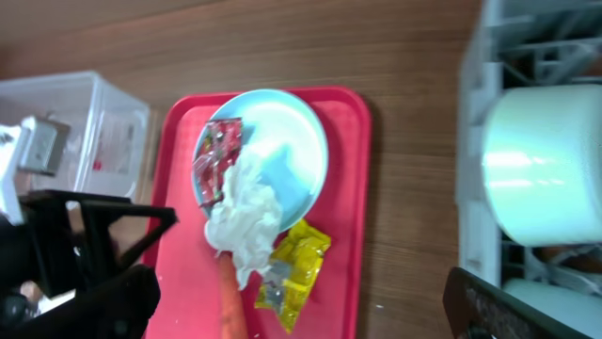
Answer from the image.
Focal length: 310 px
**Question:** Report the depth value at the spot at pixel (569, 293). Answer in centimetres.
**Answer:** 19.0cm

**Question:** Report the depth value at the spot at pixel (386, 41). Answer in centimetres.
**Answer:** 35.6cm

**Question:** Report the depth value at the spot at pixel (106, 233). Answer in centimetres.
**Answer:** 21.5cm

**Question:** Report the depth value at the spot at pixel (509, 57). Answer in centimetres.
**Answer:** 29.5cm

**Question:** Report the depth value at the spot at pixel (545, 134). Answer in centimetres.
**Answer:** 17.7cm

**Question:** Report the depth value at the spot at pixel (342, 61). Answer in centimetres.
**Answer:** 37.3cm

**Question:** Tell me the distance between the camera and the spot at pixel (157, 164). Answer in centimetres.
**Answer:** 43.7cm

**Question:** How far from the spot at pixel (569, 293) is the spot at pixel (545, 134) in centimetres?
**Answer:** 10.3cm

